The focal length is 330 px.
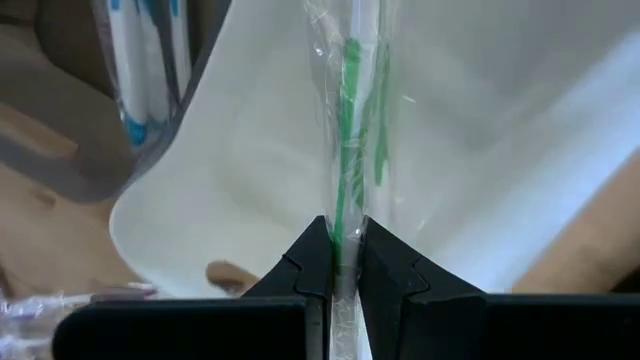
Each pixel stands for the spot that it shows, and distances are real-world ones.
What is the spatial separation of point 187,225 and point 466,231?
170 mm

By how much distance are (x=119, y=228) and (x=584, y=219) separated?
228 millimetres

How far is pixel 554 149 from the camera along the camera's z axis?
0.540 ft

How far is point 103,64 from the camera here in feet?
0.629

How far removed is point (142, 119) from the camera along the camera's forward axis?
159 millimetres

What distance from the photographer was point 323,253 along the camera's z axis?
0.249 feet

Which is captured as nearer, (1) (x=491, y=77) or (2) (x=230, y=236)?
(1) (x=491, y=77)

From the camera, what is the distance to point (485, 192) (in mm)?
176

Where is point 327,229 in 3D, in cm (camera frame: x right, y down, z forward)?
(0.3, 1.5, 9.2)

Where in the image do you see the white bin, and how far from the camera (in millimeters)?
[250, 180], 195 millimeters

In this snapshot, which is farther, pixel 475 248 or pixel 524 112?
pixel 475 248

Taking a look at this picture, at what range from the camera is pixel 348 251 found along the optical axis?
9.0 cm

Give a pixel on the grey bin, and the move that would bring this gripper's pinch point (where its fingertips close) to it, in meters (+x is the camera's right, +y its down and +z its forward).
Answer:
(60,150), offset (-0.182, -0.036, 0.105)

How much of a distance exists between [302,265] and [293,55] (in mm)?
130

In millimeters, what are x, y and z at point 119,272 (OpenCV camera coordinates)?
(-144, 70, 234)

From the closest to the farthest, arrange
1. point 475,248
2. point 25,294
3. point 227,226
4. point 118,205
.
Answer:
1. point 118,205
2. point 475,248
3. point 227,226
4. point 25,294

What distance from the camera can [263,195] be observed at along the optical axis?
196 mm

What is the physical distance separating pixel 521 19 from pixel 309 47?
102 mm

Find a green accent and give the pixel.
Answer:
[349, 110]

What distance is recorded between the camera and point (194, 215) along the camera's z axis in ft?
0.677
